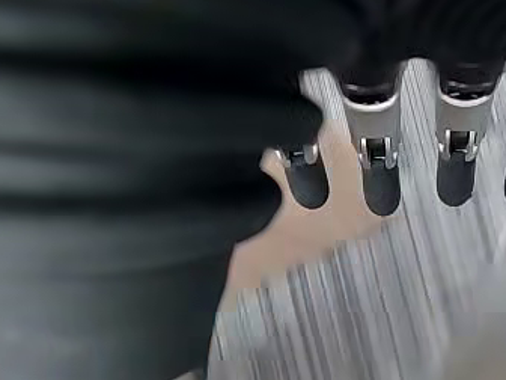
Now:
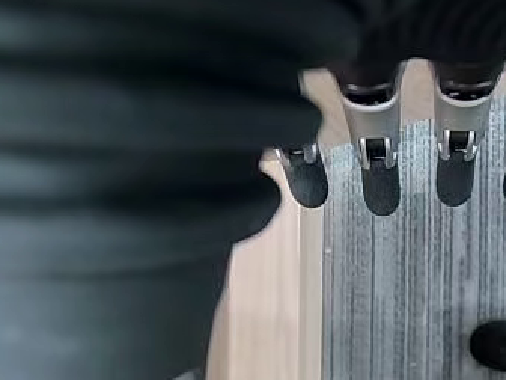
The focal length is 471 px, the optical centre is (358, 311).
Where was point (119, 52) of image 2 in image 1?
on the gripper
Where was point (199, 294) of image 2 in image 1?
on the gripper
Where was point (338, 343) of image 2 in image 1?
out of view
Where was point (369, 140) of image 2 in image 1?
on the gripper
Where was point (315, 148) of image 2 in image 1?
on the gripper
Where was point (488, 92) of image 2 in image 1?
on the gripper
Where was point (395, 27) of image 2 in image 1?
on the gripper
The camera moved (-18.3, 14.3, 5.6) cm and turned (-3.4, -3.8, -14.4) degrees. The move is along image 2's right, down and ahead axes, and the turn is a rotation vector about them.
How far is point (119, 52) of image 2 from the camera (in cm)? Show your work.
Same point in image 1: it moves with the camera, so can't triangulate
Estimated depth ≈ 4.3 cm
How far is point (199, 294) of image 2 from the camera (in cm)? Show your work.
Same point in image 1: it moves with the camera, so can't triangulate
Estimated depth ≈ 6.9 cm
